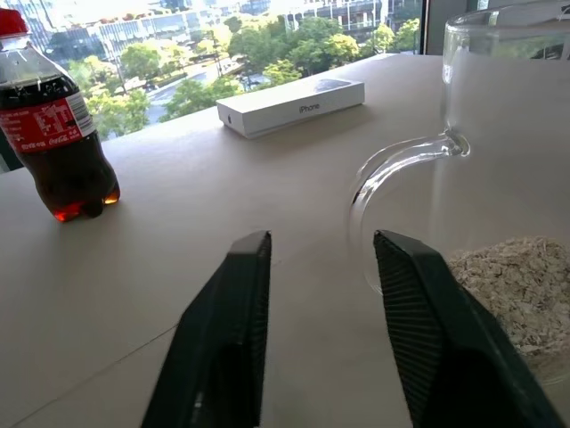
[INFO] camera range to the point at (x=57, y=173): 262 millimetres.
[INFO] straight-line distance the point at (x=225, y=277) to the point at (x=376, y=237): 48 millimetres.
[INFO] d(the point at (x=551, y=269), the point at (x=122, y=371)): 167 millimetres.
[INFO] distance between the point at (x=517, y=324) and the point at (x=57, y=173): 296 millimetres.
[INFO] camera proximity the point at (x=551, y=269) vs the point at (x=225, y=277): The point at (x=225, y=277).
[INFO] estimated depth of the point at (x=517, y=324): 110 millimetres.
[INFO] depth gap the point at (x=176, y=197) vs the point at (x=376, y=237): 187 millimetres.
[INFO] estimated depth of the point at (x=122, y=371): 148 millimetres.
